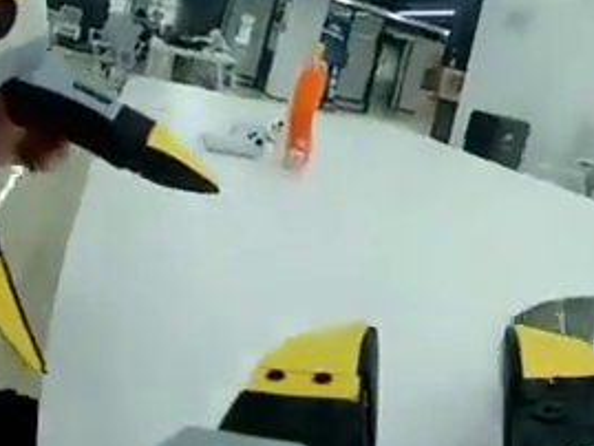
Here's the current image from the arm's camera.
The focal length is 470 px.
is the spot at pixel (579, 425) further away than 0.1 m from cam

no

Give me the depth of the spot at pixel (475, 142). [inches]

112.1 in

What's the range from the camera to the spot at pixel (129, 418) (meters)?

0.227 m

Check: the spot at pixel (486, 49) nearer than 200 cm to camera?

no

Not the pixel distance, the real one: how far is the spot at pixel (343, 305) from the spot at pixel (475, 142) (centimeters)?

275.4 cm

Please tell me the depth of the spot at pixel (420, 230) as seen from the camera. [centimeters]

64.7 cm

